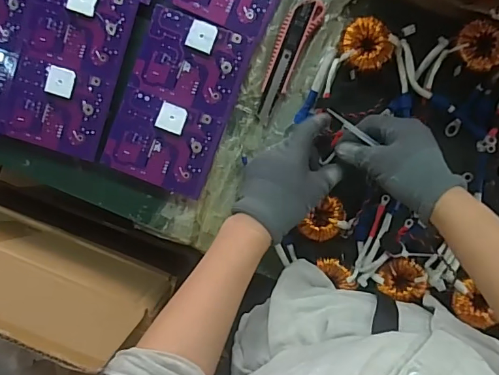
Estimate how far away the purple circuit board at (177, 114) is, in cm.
51.9
